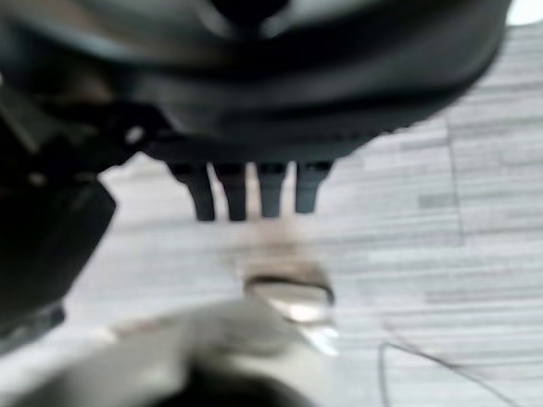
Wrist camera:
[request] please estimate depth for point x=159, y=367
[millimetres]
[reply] 234 mm
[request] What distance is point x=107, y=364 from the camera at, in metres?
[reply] 0.24 m
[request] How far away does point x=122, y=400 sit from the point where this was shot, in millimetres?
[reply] 204 mm
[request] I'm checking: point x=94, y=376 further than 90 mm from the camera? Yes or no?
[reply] Yes
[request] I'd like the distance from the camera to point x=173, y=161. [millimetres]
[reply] 73 mm
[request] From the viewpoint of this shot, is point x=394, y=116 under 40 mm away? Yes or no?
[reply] No
